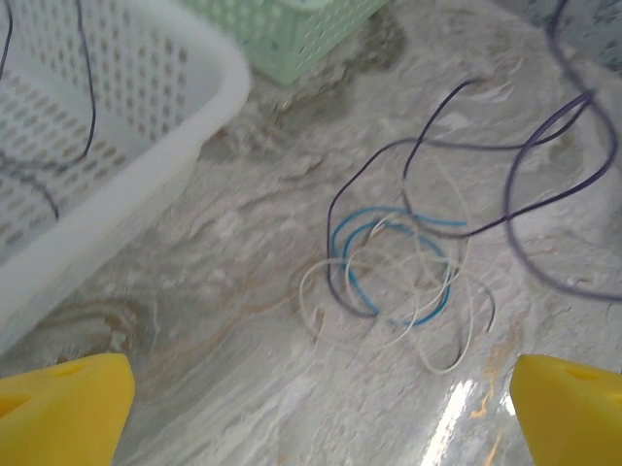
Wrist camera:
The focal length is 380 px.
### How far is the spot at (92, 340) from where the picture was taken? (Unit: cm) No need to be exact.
22 cm

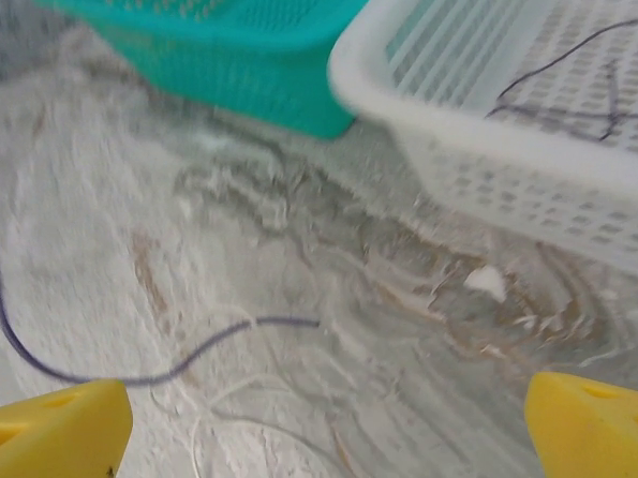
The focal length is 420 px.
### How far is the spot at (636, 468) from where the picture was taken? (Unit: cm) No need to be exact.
6 cm

